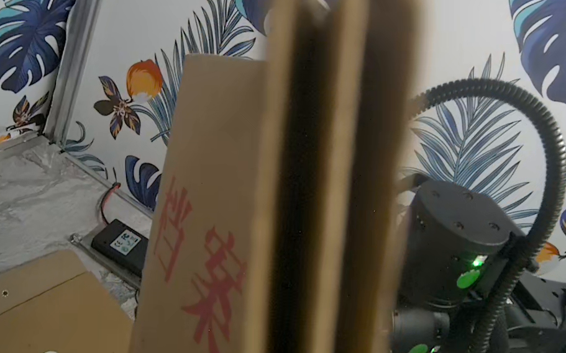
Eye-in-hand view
Depth check: is the spot at [53, 44] in front of the spot at [524, 188] from the camera's point of view? Write 1 for yes and 0 for no. -> 0
Depth check: is the spot at [451, 25] in front of the spot at [197, 28] from the camera's point of view? Write 1 for yes and 0 for no. -> 1
Depth of the spot at [36, 14] from the viewer? Tell me briefly. -> Along the camera's viewing axis, the spot at [36, 14] is 69.3cm out.
how far away is the spot at [99, 309] from the camera in this shot
Tell me briefly. -> Along the camera's viewing axis, the spot at [99, 309] is 60.5cm out.
